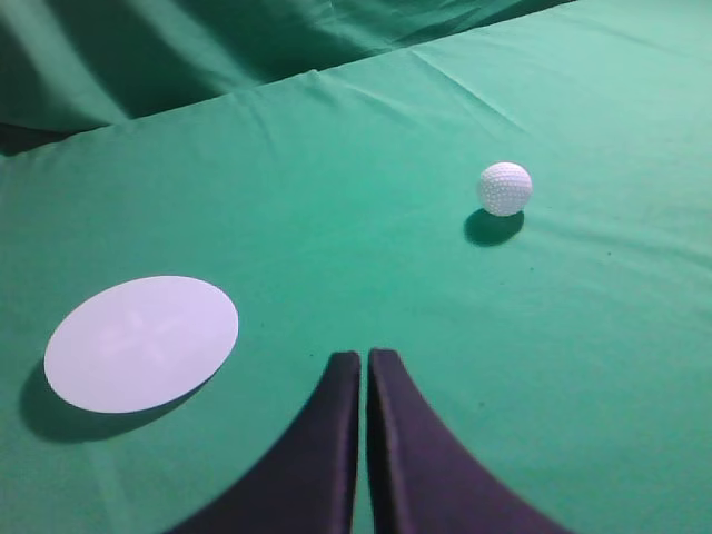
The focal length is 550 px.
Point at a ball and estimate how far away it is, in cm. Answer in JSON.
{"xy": [505, 183], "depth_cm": 39.2}
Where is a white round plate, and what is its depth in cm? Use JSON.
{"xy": [149, 338], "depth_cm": 35.7}
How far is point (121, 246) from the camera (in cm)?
45.9
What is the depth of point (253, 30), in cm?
69.5
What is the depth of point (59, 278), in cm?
43.5
